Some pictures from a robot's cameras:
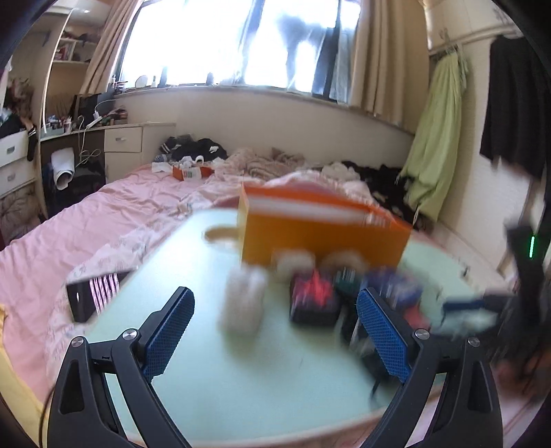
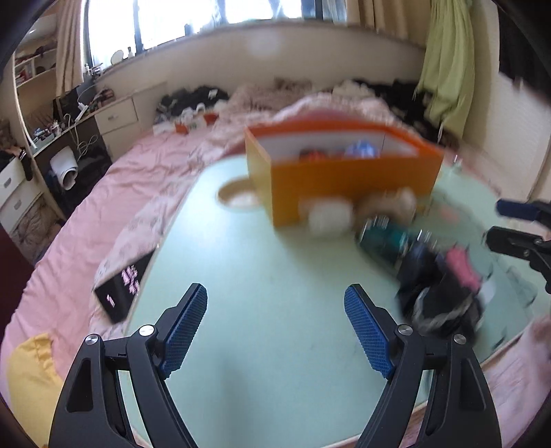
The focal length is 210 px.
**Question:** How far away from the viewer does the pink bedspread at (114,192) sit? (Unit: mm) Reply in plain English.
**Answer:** The pink bedspread at (114,192) appears at a camera distance of 598 mm.

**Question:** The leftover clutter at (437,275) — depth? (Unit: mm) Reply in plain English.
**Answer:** The camera sees the leftover clutter at (437,275) at a depth of 94 mm.

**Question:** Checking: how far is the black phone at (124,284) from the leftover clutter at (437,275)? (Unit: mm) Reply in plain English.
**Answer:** The actual distance between the black phone at (124,284) and the leftover clutter at (437,275) is close to 382 mm.

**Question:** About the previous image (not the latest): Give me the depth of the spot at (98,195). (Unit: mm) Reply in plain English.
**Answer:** The camera sees the spot at (98,195) at a depth of 672 mm.

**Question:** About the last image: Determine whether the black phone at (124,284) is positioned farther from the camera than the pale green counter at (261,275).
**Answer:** Yes

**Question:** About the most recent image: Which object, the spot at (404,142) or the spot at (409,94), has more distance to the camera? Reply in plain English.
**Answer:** Of the spot at (404,142) and the spot at (409,94), the one farther from the camera is the spot at (409,94).

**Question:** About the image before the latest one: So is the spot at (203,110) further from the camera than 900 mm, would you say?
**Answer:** Yes

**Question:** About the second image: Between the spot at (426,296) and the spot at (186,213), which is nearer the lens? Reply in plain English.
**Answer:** Of the spot at (186,213) and the spot at (426,296), the lower depth value goes to the spot at (426,296).

